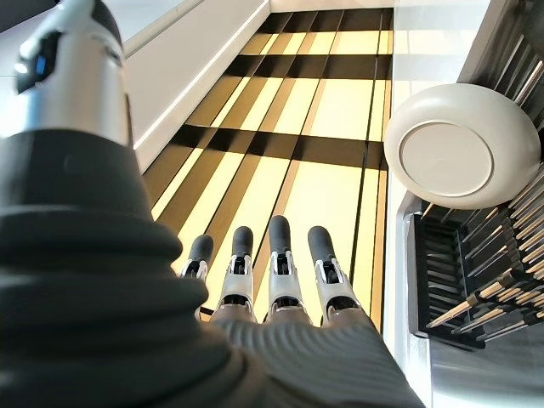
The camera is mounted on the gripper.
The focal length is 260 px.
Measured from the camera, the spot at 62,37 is 5.8 cm away.
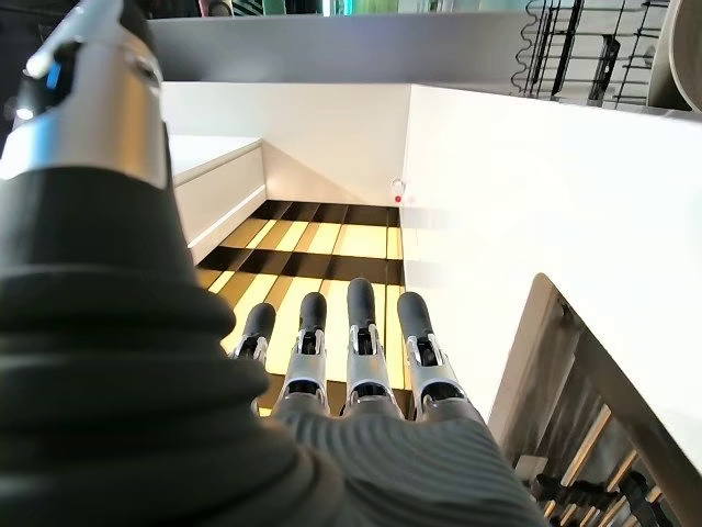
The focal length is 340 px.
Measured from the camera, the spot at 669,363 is 12.4 cm away.
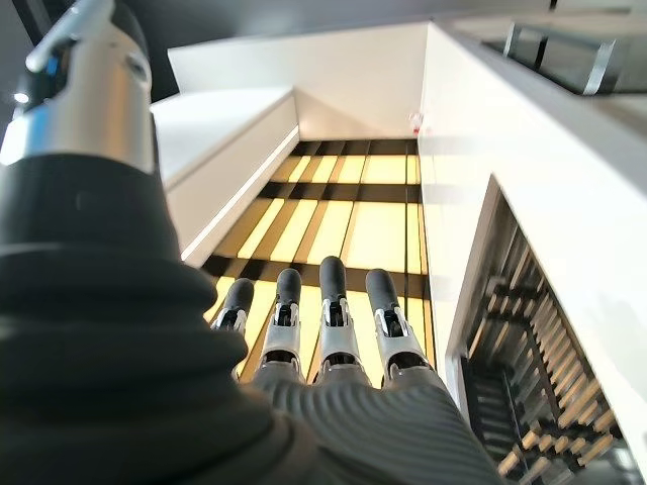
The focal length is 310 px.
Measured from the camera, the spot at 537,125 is 28.9 cm away.
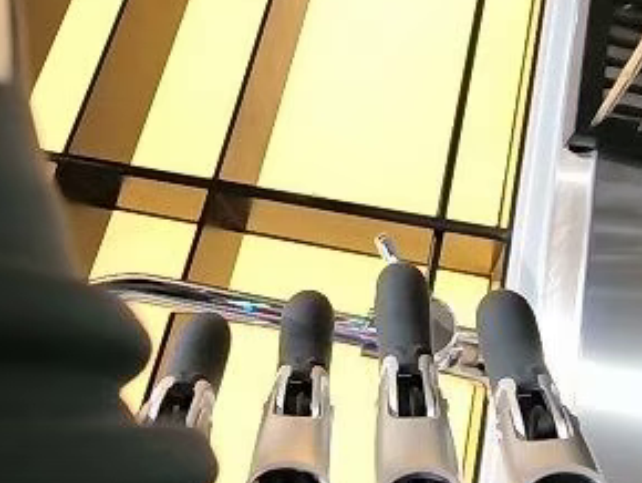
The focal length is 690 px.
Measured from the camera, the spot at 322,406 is 12.4 cm away.
